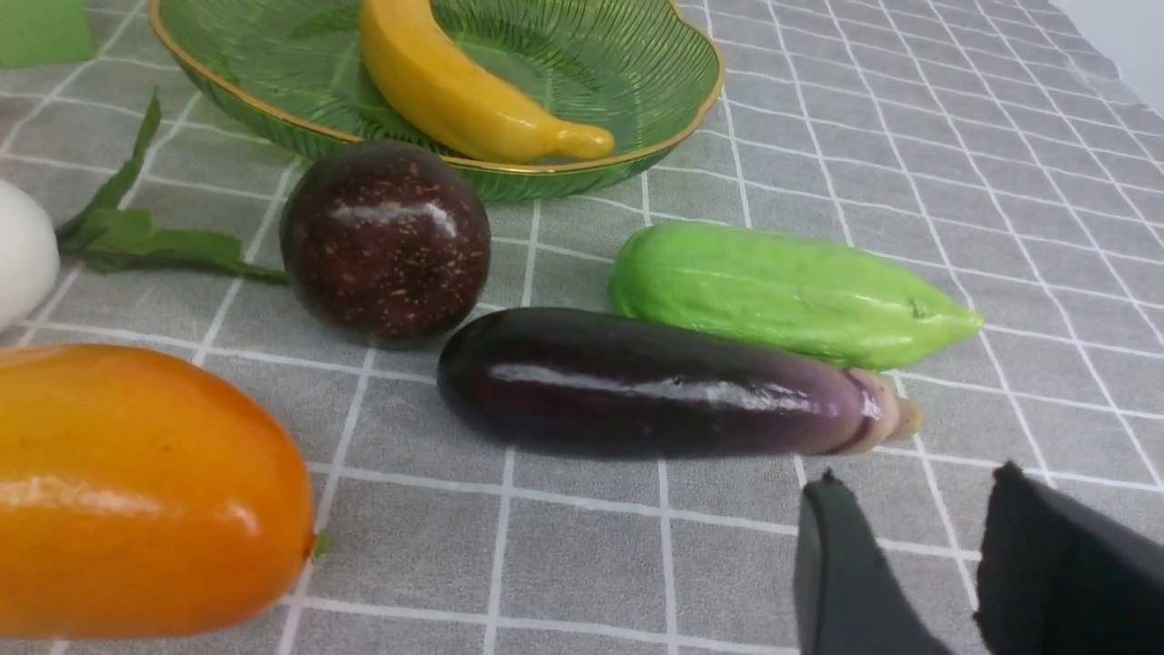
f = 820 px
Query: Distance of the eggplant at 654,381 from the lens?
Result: Maybe 242 millimeters.
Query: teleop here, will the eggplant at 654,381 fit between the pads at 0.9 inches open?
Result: Nope
